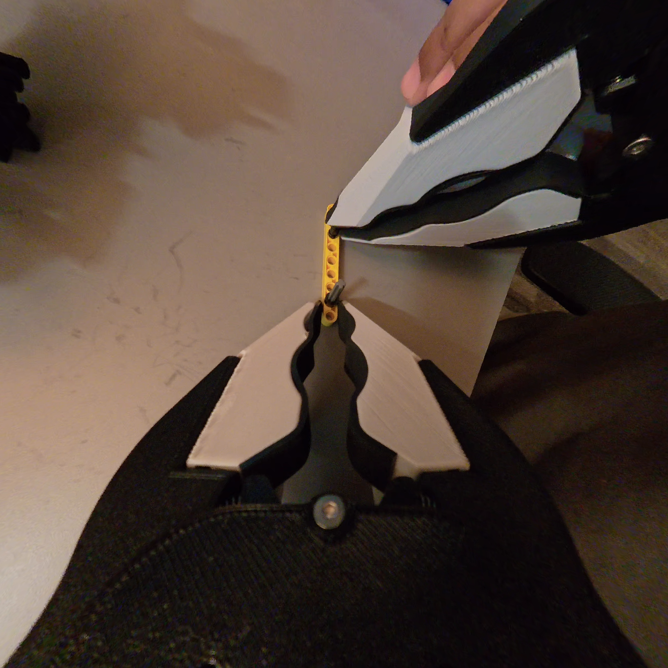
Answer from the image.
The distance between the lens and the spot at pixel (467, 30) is 9 centimetres.
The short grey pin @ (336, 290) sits 14 centimetres from the camera.
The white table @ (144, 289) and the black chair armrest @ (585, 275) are 43 centimetres apart.
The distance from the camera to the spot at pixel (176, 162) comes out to 15 centimetres.
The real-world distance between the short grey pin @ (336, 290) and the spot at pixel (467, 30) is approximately 10 centimetres.
